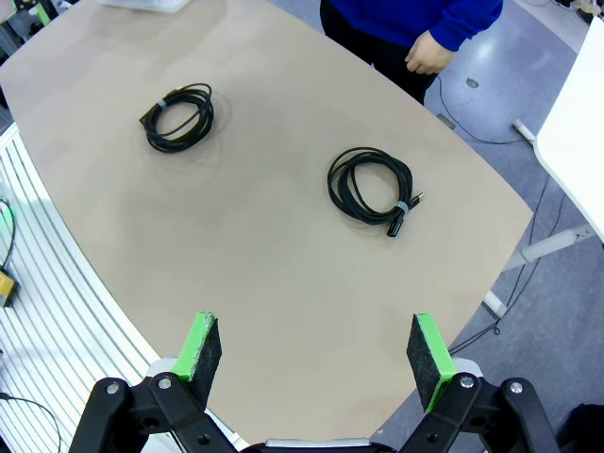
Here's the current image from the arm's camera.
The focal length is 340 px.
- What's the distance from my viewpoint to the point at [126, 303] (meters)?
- 0.451 meters
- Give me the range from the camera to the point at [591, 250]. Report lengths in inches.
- 56.7 inches
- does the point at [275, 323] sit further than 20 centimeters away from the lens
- Yes
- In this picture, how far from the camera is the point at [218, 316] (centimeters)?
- 45.5 centimeters
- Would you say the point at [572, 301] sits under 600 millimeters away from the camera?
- No
